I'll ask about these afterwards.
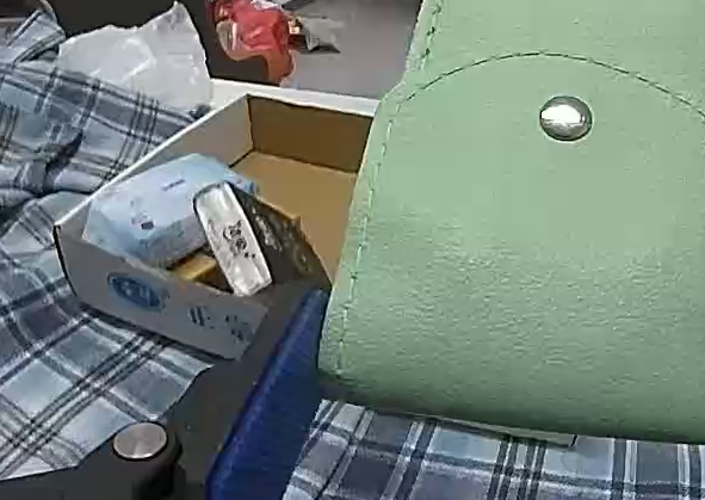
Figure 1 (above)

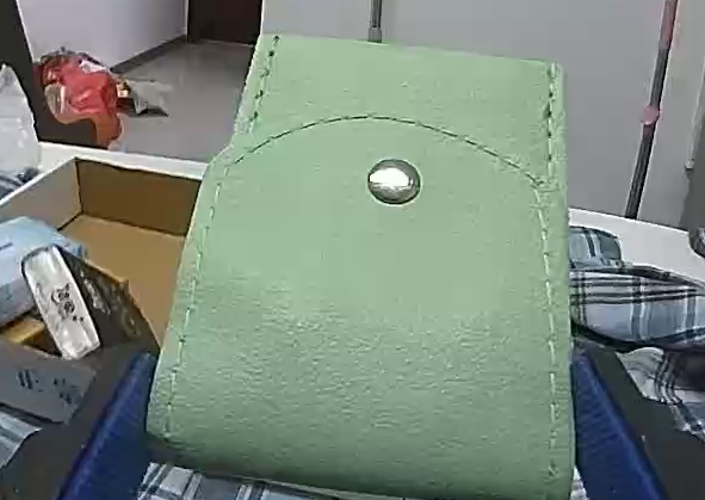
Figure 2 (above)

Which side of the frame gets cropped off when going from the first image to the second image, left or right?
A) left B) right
A

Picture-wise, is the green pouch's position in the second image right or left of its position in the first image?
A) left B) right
A

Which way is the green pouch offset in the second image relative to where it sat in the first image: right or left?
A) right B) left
B

